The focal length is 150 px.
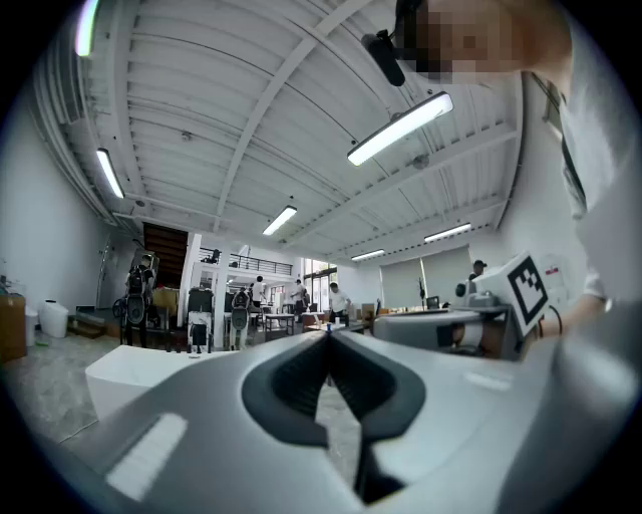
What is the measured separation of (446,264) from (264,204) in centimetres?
559.7

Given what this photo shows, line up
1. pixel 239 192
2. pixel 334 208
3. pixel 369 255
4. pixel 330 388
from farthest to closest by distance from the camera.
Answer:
pixel 369 255 → pixel 334 208 → pixel 239 192 → pixel 330 388

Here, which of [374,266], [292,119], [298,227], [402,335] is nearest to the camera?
[402,335]

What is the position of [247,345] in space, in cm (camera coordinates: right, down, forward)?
(-188.5, 215.5, 305.7)

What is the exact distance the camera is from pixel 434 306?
154.10 inches

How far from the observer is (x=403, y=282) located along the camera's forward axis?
17.220 feet

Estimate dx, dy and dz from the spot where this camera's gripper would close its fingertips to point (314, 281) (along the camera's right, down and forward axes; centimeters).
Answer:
(-48.8, 100.3, 597.7)

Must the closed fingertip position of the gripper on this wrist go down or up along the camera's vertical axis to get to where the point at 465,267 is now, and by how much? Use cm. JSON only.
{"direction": "down", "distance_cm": 32.6}

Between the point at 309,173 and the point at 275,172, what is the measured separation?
0.493m

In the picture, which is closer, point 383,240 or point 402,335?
point 402,335

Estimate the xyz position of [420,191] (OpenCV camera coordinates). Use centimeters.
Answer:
(168.5, -115.3, 232.5)

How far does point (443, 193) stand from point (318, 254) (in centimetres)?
386.7

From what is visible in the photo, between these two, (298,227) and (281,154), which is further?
(298,227)

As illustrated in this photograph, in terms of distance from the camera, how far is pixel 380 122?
1.272 m

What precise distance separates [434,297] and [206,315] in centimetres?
591.0

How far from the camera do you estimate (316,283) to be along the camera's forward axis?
6.058m

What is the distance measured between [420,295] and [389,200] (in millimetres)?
3576

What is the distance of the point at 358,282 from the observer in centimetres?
606.1

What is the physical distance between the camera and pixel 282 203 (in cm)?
266.1

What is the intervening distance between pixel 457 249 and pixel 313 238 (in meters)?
4.689

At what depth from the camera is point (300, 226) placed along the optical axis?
355.2 cm

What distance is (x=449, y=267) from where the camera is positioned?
165.40 inches

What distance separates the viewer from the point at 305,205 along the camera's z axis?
2758 millimetres

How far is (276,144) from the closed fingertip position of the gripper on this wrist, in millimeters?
2070

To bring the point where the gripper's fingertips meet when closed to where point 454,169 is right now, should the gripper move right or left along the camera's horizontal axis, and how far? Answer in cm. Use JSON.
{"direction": "right", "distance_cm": 198.8}

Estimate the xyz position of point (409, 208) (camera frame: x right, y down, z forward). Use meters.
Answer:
(1.738, -0.990, 2.846)
